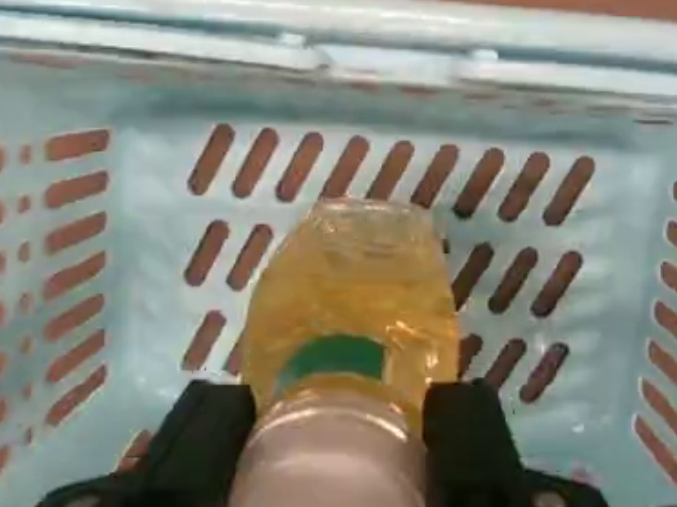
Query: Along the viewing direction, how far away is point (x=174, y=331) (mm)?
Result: Point (x=174, y=331) sits about 374 millimeters away.
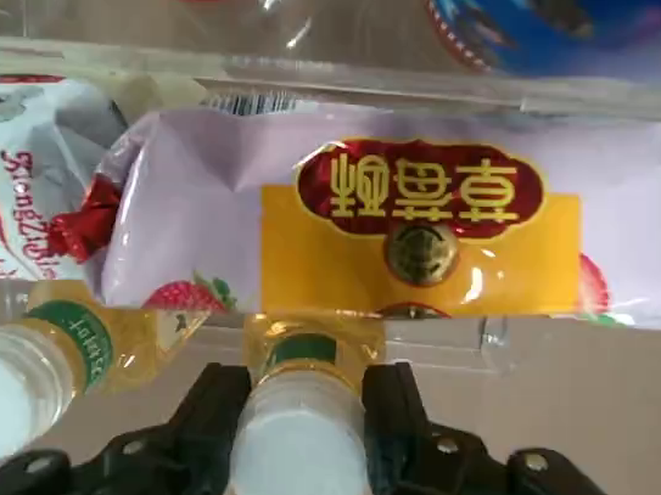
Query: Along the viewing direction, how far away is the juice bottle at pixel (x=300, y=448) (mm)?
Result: The juice bottle at pixel (x=300, y=448) sits about 115 millimeters away.
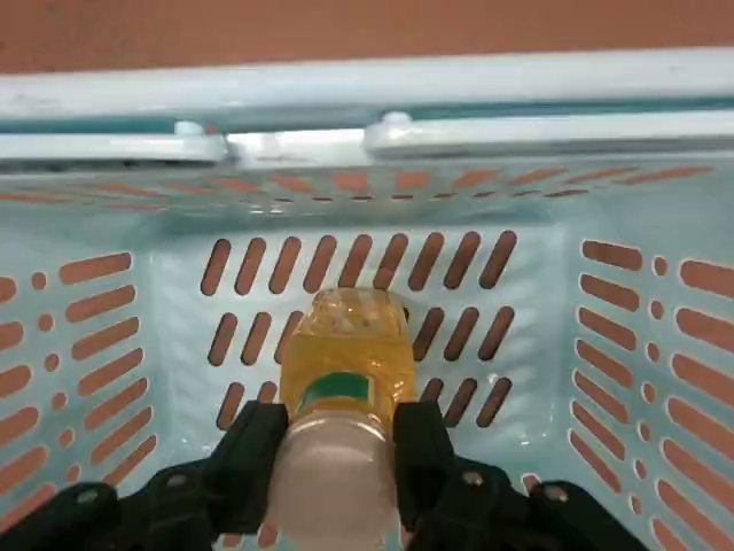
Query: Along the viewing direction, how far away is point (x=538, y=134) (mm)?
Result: Point (x=538, y=134) sits about 90 millimeters away.
